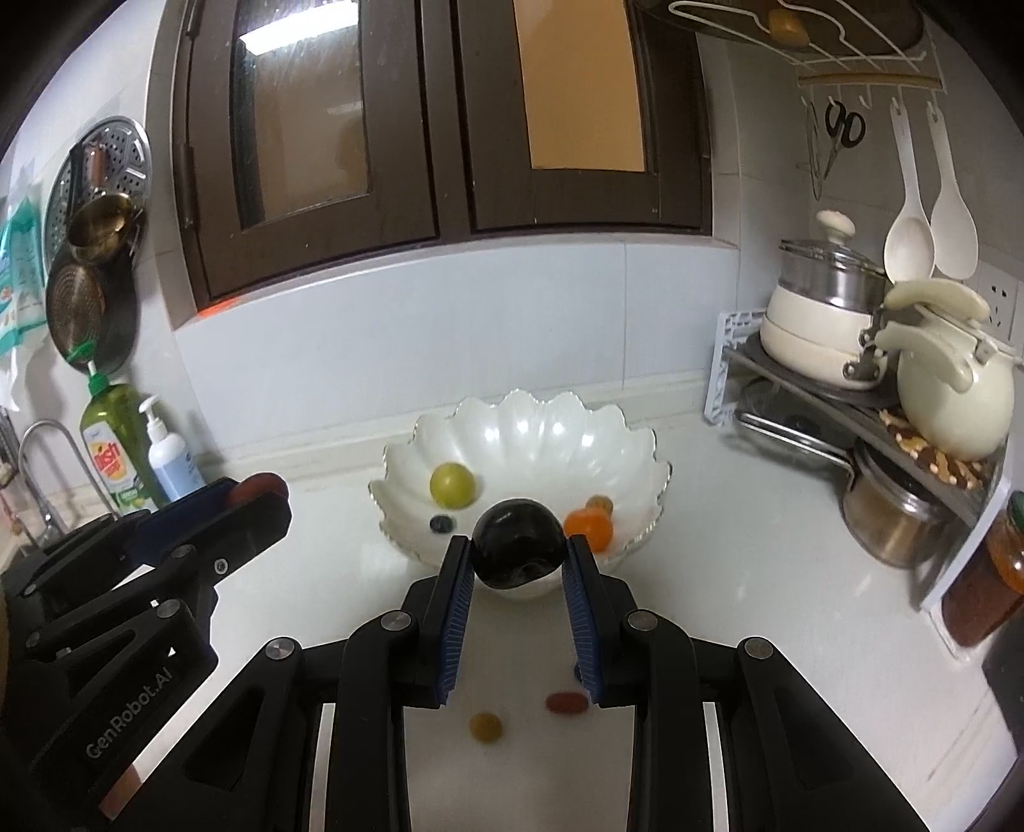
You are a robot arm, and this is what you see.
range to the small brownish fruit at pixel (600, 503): 37.1 cm
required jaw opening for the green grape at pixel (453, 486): 4.8 cm
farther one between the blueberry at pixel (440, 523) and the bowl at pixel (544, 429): the bowl
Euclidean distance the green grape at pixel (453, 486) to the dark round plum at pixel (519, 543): 29.2 cm
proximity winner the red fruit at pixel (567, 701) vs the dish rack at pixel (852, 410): the red fruit
